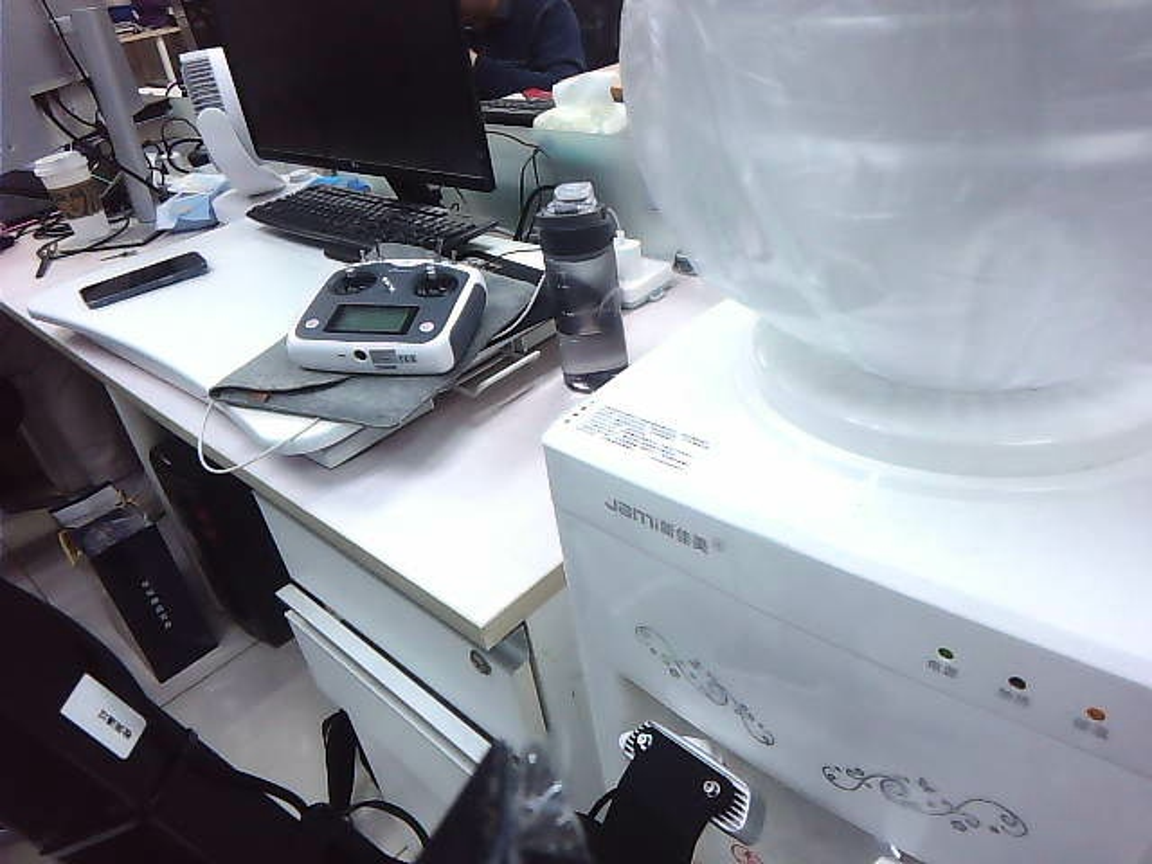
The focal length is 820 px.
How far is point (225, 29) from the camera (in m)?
1.223
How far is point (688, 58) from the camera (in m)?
0.293
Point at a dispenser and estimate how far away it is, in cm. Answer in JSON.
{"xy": [810, 540], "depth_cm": 31.8}
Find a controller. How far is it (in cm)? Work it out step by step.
Location: (389, 319)
Opposite edges: (304, 311), (480, 321)
Size in the image = sqrt((480 - 304)^2 + (321 - 311)^2) = 176 px
Physical size: about 17.3 cm
Distance from the camera = focal length * physical size / size in the image = 820 * 17.3 / 176 = 80.6 cm
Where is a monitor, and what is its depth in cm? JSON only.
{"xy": [360, 81], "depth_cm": 105.9}
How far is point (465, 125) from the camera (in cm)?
96.1
